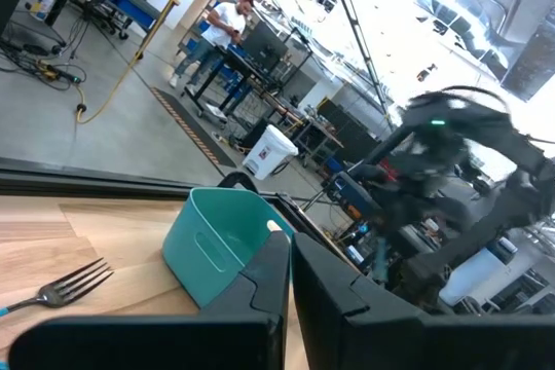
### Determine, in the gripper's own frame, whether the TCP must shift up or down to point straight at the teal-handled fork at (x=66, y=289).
down

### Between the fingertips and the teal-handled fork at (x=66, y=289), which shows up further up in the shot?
the fingertips

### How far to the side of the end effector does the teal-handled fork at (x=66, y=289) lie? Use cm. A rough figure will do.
16 to the left

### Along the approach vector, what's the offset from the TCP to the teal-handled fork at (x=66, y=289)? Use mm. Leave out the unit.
118

